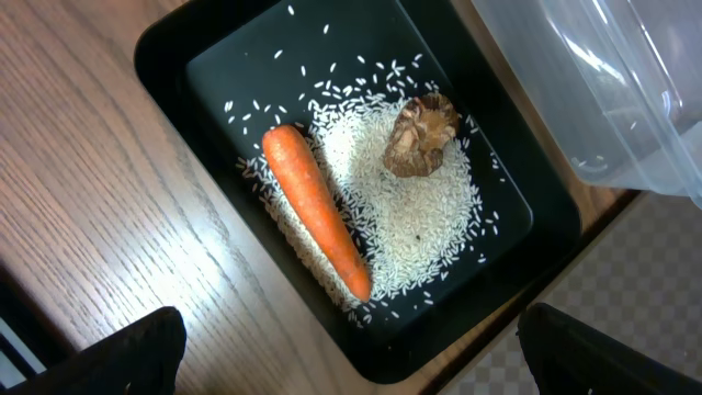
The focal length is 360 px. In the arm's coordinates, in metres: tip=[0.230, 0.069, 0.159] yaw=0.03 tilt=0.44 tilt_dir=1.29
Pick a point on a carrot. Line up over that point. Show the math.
Carrot: at (286, 149)
Where the gripper would land: (321, 238)
Error right in the picture: about -0.022 m
Error up in the picture: about 0.059 m
Picture right, in the arm's axes = (cos(yaw), sin(yaw)) = (cos(0.03), sin(0.03)) = (1.000, 0.030)
Picture up, in the arm's axes = (-sin(yaw), cos(yaw)) = (-0.030, 1.000)
Move = error right * picture right + error up * picture up = -0.022 * (1.000, 0.030) + 0.059 * (-0.030, 1.000) = (-0.024, 0.058) m
Goal = tip + move = (0.230, 0.069) + (-0.024, 0.058) = (0.206, 0.127) m
Length of the move = sqrt((-0.024)^2 + 0.058^2) = 0.063 m
Already lined up (within 0.02 m)? 0.063 >= 0.02, so no
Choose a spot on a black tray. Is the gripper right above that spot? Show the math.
Black tray: at (203, 58)
Where the gripper would land: (321, 238)
Error right in the picture: about -0.080 m
Error up in the picture: about 0.123 m
Picture right, in the arm's axes = (cos(yaw), sin(yaw)) = (cos(0.03), sin(0.03)) = (1.000, 0.030)
Picture up, in the arm's axes = (-sin(yaw), cos(yaw)) = (-0.030, 1.000)
Move = error right * picture right + error up * picture up = -0.080 * (1.000, 0.030) + 0.123 * (-0.030, 1.000) = (-0.084, 0.121) m
Goal = tip + move = (0.230, 0.069) + (-0.084, 0.121) = (0.146, 0.190) m
Length of the move = sqrt((-0.084)^2 + 0.121^2) = 0.147 m
Lined up (within 0.02 m)? 0.147 >= 0.02, so no
